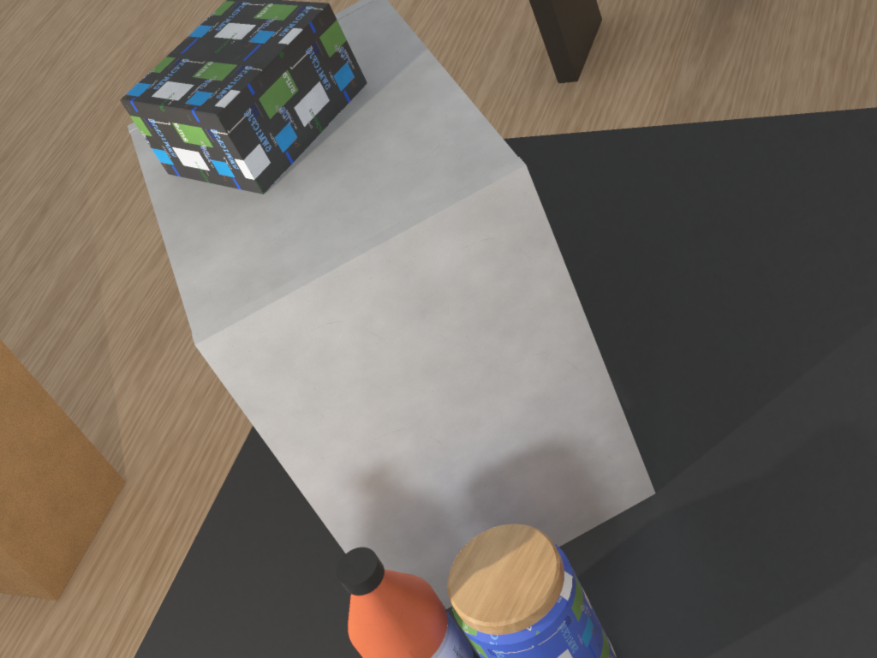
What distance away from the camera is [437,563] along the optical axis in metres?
0.98

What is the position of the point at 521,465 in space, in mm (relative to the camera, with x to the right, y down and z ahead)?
(65, 108, 947)

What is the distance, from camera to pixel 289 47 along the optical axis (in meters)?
0.86

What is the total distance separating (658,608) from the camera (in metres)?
0.95

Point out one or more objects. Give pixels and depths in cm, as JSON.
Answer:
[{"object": "box", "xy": [247, 92], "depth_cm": 84.0}]

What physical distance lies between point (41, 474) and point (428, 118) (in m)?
1.42

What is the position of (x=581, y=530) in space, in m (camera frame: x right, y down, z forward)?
(0.121, 0.171, 1.018)

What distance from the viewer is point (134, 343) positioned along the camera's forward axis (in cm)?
252.4

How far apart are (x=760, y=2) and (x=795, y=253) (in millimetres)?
1575

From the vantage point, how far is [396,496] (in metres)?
0.92

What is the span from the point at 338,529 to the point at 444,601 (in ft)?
0.47

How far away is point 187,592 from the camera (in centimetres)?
113.6

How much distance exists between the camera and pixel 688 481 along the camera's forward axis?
3.345 feet

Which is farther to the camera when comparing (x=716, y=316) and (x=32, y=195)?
(x=32, y=195)

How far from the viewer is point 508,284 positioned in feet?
2.74

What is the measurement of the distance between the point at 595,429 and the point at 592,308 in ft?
0.90

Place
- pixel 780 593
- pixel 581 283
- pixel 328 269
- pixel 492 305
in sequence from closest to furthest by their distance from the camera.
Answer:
1. pixel 328 269
2. pixel 492 305
3. pixel 780 593
4. pixel 581 283

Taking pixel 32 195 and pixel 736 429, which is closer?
pixel 736 429
